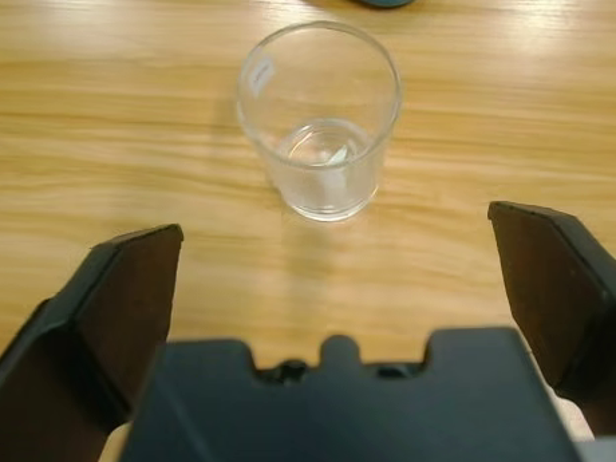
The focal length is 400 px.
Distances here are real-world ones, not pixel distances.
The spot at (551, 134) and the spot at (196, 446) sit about 27.5cm from each other.
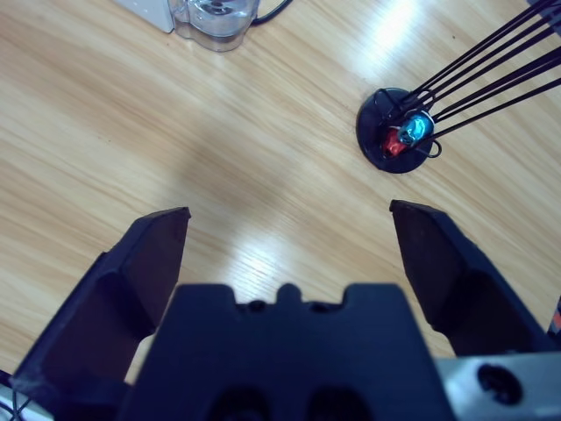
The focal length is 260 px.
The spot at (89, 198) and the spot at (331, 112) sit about 28.7cm from each other.
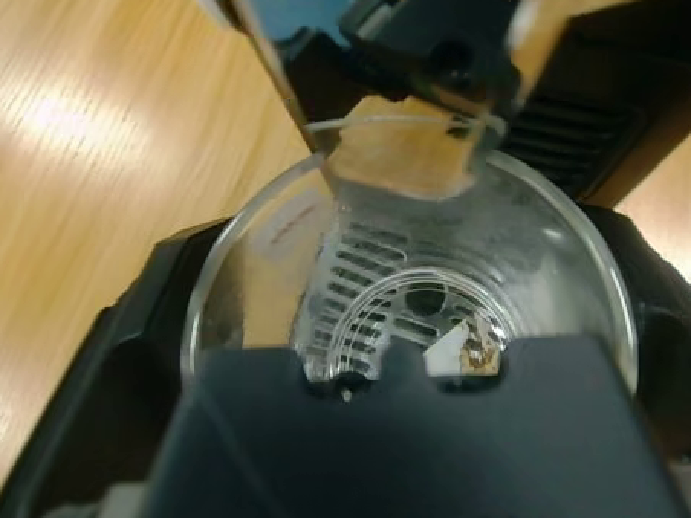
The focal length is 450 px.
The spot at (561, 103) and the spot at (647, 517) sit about 6.6cm from each other.
